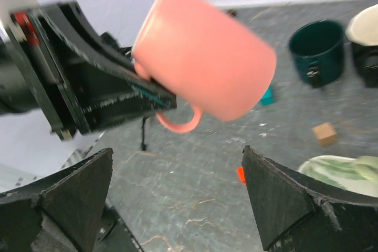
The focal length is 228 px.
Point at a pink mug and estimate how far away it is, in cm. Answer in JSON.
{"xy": [205, 57], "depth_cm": 16.6}
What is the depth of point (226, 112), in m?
0.196
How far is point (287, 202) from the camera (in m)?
0.086
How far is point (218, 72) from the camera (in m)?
0.171
